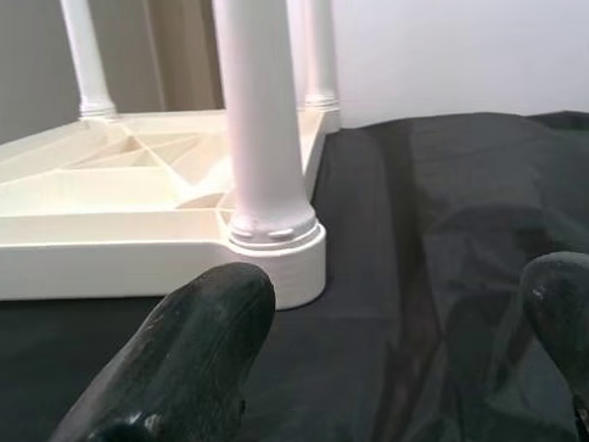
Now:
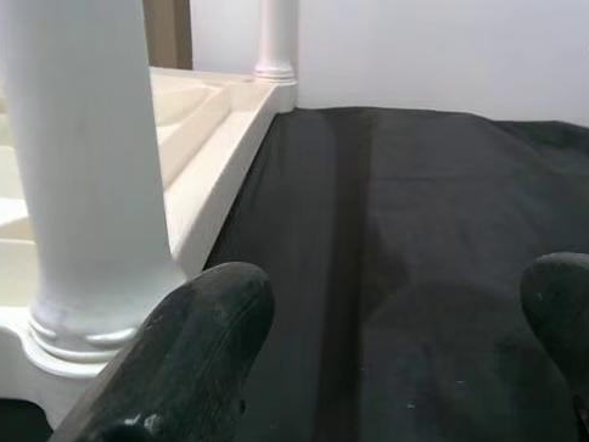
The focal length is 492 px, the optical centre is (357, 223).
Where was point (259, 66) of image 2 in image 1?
[308, 97]
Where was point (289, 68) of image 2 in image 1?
[332, 96]
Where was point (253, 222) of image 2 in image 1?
[330, 201]
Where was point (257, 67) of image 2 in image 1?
[306, 98]
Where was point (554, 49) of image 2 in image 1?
[556, 50]
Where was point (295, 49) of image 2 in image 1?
[336, 80]
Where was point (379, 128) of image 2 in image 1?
[413, 133]
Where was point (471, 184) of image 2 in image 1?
[492, 159]
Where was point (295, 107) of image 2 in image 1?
[340, 128]
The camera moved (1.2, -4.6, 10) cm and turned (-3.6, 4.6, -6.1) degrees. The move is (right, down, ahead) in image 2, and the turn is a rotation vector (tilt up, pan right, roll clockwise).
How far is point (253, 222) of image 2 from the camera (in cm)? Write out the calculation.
Same point in image 1: (330, 201)
Lens distortion: small
Without the rotation = (330, 201) rotated by (3.6, -4.6, 6.1) degrees = (294, 165)
Parallax in y = 165 - 222 = -57 px
Pixels from centre = 165 - 223 = -58 px
Depth = (focal length * move down - pixels from centre * move ahead) / parallax = (492 * (-4.6) - (-58) * 10) / (-57) = (-2263.2 - (-580)) / (-57) = -1683.2 / (-57) = 29.5 cm
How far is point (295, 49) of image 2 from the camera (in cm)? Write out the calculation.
Same point in image 1: (336, 80)
Lens distortion: small
Without the rotation = (336, 80) rotated by (3.6, -4.6, 6.1) degrees = (313, 41)
Parallax in x = 313 - 295 = 18 px
Pixels from centre = 313 - 357 = -44 px
Depth = (focal length * move right - pixels from centre * move ahead) / parallax = (492 * 1.2 - (-44) * 10) / 18 = (590.4 - (-440)) / 18 = 1030.4 / 18 = 57.2 cm
